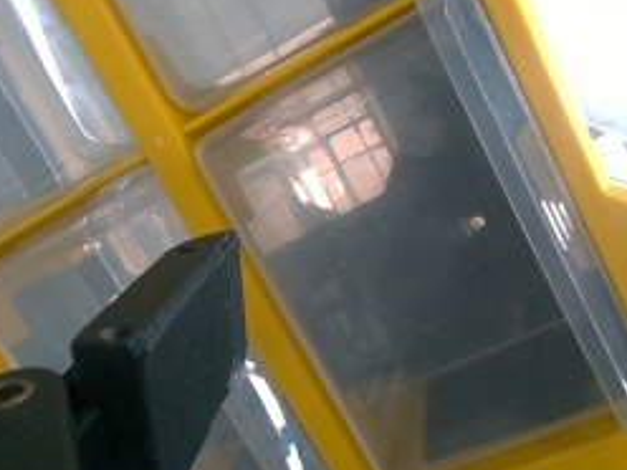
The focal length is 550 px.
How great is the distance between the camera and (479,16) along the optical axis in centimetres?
11.4

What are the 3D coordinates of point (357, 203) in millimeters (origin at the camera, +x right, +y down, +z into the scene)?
(12, -8, 144)

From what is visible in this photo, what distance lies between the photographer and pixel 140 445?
0.234 feet

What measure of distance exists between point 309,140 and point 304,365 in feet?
0.206

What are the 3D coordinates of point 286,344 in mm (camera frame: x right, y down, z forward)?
(-7, 31, 156)

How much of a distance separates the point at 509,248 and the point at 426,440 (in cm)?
6.1

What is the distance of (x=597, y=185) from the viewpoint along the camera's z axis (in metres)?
0.118

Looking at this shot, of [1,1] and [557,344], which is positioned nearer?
[557,344]

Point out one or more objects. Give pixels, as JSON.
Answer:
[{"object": "clear drawer", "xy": [418, 248]}]

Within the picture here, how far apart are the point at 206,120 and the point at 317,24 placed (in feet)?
0.126

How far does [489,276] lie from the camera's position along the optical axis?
137 millimetres

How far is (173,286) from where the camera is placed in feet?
0.271

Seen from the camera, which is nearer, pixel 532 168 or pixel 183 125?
pixel 532 168

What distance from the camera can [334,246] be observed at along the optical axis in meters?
0.148

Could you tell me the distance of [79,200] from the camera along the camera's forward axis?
16.8cm

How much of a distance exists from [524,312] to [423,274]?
0.092ft

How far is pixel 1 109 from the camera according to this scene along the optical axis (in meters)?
0.169

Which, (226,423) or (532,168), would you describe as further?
(226,423)
